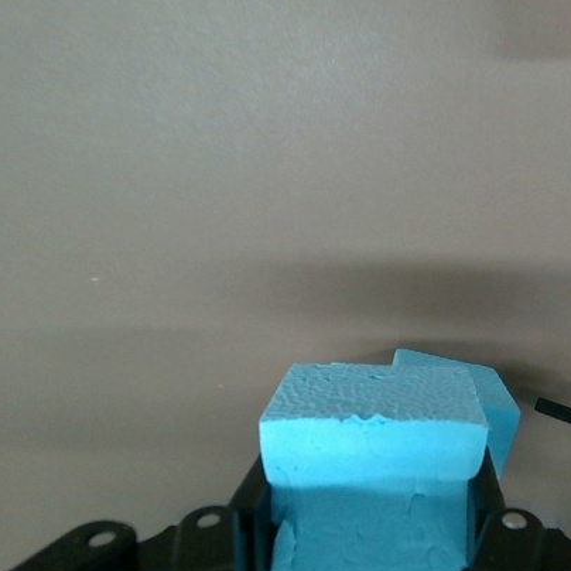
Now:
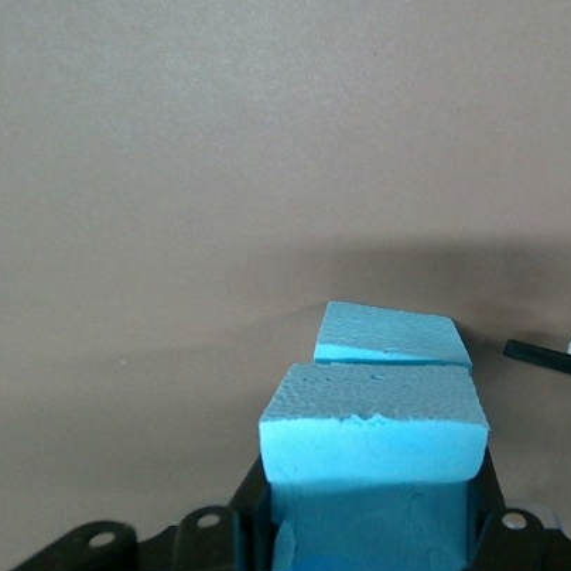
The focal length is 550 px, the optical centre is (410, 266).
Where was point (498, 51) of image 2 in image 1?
[544, 163]
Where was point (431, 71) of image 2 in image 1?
[490, 175]
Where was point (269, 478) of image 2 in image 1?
on the gripper
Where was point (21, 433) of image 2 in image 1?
[119, 445]
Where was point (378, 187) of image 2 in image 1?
[438, 263]
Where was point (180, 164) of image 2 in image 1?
[280, 233]
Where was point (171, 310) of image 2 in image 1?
[258, 351]
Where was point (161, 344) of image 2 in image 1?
[247, 378]
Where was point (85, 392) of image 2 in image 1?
[177, 414]
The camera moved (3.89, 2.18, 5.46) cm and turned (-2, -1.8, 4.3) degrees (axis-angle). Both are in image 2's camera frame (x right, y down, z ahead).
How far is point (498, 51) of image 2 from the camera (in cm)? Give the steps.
Match in image 1: (544, 163)
Lens distortion: small
Without the rotation = (544, 163) rotated by (2, 1.8, -4.3) degrees = (555, 131)
Disparity in y = 131 - 51 = 80 px
Pixels from centre = 131 - 266 = -135 px
Depth = (focal length * move down - pixels from centre * move ahead) / disparity = (550 * 2.18 - (-135) * 5.46) / 80 = (1199 - (-737.1)) / 80 = 1936.1 / 80 = 24.2 cm
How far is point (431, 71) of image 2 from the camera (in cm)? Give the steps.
Match in image 1: (490, 175)
Lens distortion: small
Without the rotation = (490, 175) rotated by (2, 1.8, -4.3) degrees = (500, 148)
Disparity in y = 148 - 71 = 77 px
Pixels from centre = 148 - 266 = -118 px
Depth = (focal length * move down - pixels from centre * move ahead) / disparity = (550 * 2.18 - (-118) * 5.46) / 77 = (1199 - (-644.28)) / 77 = 1843.28 / 77 = 23.9 cm
